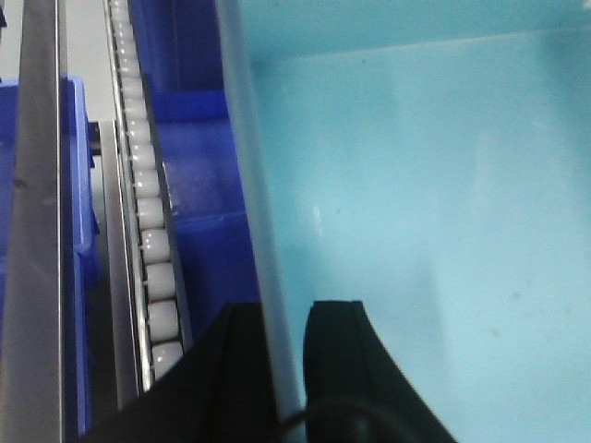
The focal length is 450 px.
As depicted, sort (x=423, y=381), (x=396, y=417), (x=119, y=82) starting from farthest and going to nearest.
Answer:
(x=119, y=82) > (x=423, y=381) > (x=396, y=417)

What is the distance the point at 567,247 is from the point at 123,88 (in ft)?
1.596

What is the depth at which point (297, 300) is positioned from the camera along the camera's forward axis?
0.209 meters

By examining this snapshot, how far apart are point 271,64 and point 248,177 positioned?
128 millimetres

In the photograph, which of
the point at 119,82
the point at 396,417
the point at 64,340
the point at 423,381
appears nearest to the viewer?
the point at 396,417

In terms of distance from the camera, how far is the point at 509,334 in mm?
206

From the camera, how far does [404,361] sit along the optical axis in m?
0.206

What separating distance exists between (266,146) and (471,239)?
0.107 m

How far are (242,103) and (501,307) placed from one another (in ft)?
0.516

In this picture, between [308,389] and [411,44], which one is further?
[411,44]

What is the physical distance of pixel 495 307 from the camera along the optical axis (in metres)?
0.209

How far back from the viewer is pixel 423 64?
22.3 centimetres

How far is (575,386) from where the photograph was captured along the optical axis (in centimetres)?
20.2

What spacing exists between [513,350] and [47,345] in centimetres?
28.5

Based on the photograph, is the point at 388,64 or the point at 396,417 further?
the point at 388,64

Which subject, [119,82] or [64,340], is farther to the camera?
[119,82]

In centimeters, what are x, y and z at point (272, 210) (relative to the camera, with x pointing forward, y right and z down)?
(21.9, -0.5, 0.4)

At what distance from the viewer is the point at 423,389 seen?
20.2 centimetres

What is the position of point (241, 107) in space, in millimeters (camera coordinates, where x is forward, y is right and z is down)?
(125, -12, -26)

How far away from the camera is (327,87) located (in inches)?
8.94

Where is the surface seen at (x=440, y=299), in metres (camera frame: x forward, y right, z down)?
(0.210, 0.072, 0.045)

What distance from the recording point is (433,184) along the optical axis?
21.6cm
